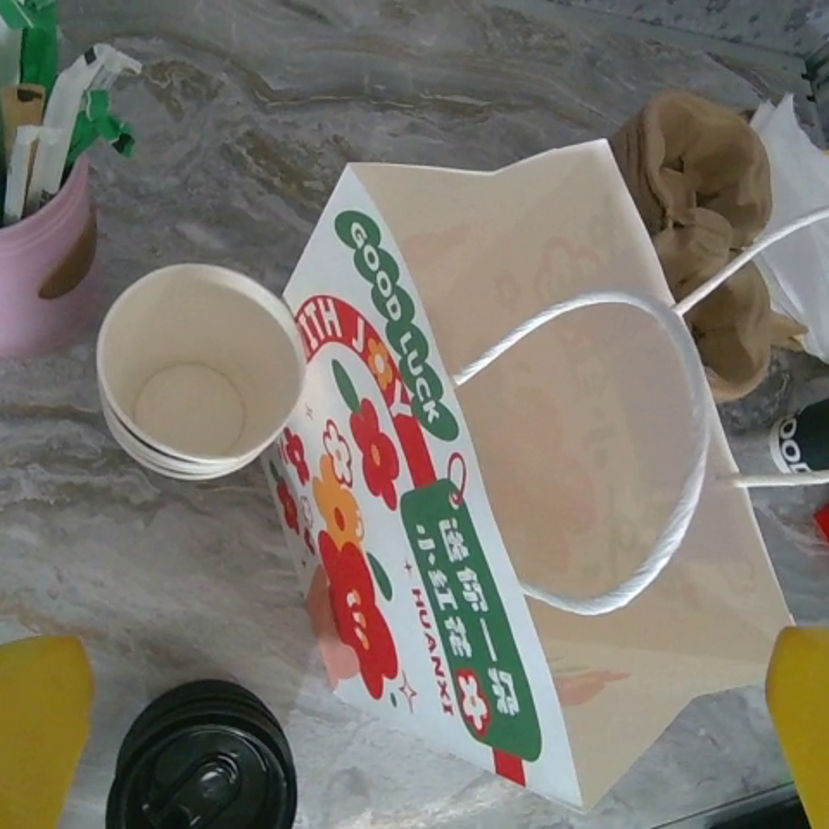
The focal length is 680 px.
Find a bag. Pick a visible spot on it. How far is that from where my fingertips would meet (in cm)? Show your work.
Where the fingertips would meet: at (425, 670), depth ≈ 9.3 cm
Bag: at (425, 318), depth ≈ 21.0 cm
Ahead = object depth − fingertip depth = 21.0 − 9.3 = 11.7 cm
Right of the fingertips ≈ 0.2 cm
Down from the fingertips ≈ -6.5 cm
Distance = √(ahead² + right² + down²) = √(11.7² + 0.2² + (-6.5)²) = 13.4 cm
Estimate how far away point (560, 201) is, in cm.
27.6
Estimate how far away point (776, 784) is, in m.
0.537
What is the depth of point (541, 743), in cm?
20.7
